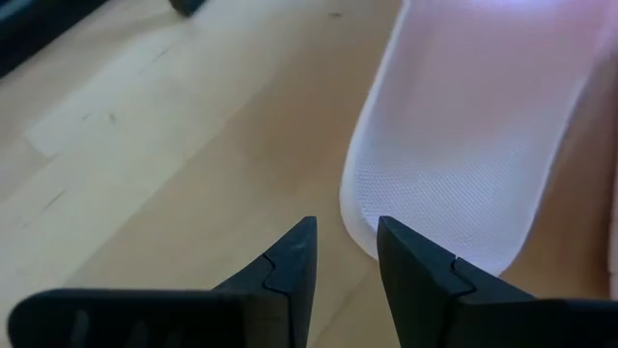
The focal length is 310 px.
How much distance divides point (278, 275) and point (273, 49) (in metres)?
0.137

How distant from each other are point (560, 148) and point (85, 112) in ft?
0.770

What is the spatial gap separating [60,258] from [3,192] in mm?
41

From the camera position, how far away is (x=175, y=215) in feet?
0.452

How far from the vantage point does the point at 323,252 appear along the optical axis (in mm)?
137

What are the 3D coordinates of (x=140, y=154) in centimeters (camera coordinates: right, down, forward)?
(-8.0, -1.1, 14.5)

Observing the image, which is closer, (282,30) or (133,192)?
(133,192)

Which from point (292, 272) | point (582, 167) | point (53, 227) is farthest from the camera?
point (582, 167)

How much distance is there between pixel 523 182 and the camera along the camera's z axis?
0.463 feet

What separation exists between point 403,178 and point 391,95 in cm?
4.1

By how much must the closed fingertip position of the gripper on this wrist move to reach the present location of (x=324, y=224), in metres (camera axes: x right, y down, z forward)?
(-0.004, 0.002, 0.031)

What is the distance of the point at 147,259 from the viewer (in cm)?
13.1

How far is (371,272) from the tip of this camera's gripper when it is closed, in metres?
0.038

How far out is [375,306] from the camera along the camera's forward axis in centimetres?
13.2

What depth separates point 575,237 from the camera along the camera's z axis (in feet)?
0.484

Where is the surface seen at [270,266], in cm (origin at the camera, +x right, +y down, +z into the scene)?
(-0.9, 2.0, 6.9)

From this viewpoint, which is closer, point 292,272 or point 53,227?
point 292,272

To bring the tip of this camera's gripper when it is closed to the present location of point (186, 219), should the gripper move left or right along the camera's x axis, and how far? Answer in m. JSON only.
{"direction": "left", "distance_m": 0.065}

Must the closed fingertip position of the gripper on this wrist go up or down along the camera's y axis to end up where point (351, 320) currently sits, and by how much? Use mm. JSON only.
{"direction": "down", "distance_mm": 41}

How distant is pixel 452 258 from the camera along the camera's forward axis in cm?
7.3

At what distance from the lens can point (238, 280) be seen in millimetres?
63

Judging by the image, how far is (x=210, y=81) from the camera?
15.9 centimetres

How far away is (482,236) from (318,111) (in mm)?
94

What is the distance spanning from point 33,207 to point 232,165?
8.7 centimetres

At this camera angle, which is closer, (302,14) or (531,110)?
(531,110)

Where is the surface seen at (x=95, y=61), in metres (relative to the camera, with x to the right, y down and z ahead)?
(-0.111, -0.059, 0.158)

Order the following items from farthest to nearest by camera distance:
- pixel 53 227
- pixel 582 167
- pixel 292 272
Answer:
pixel 582 167 → pixel 53 227 → pixel 292 272
